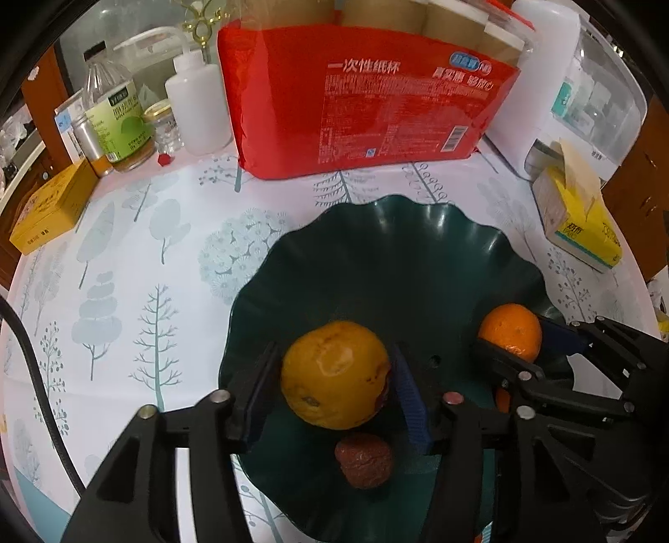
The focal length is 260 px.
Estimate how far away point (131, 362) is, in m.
0.139
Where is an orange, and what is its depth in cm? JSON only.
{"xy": [510, 334], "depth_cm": 12.6}
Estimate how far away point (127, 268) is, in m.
0.174
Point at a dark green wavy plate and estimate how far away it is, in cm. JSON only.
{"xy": [397, 259], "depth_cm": 17.9}
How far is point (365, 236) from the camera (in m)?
0.178
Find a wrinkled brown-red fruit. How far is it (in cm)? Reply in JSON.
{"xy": [364, 465], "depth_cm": 9.8}
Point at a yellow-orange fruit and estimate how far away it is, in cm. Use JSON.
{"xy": [335, 374], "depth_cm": 8.3}
